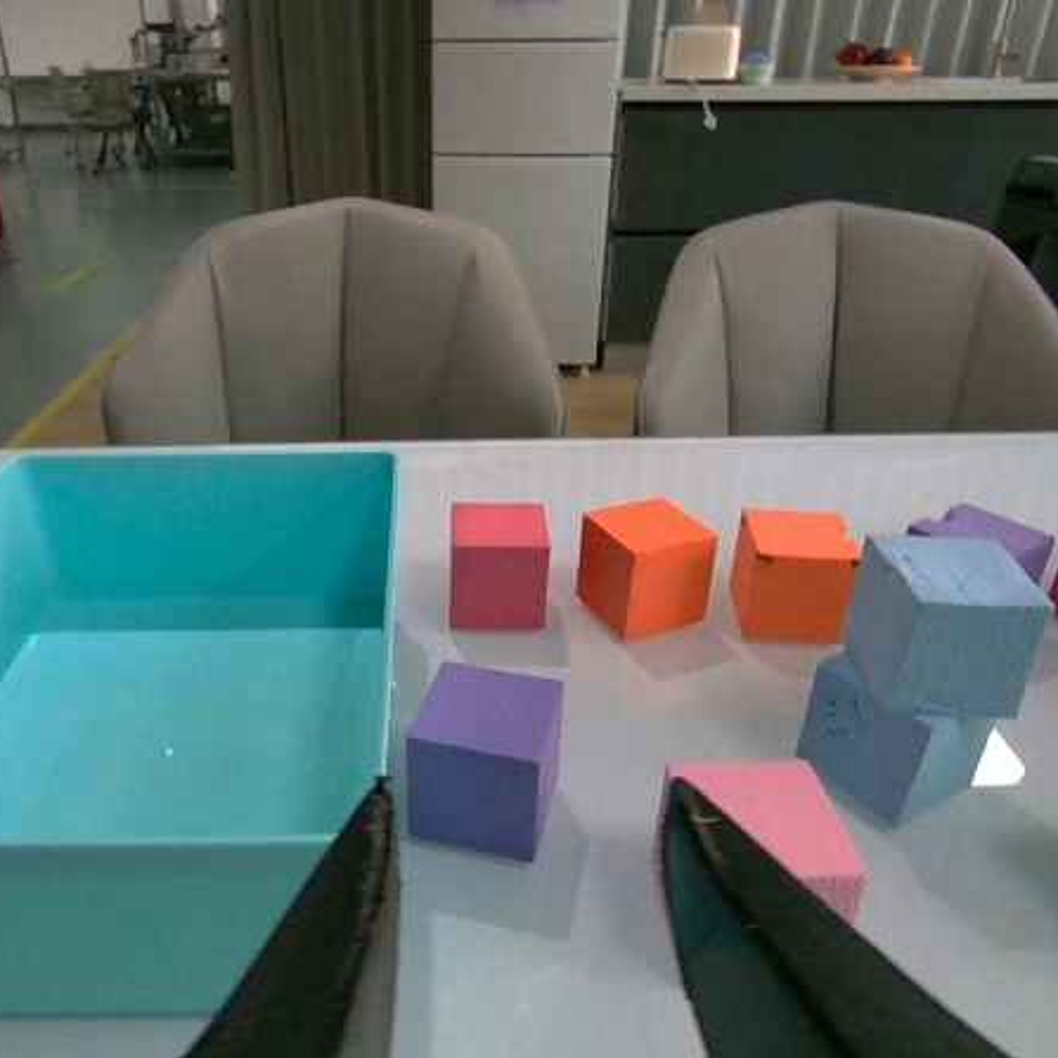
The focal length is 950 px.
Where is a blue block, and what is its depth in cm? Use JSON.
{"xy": [947, 621], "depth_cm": 38.7}
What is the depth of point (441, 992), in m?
0.367
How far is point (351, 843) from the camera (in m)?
0.088
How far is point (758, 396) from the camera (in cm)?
104.0
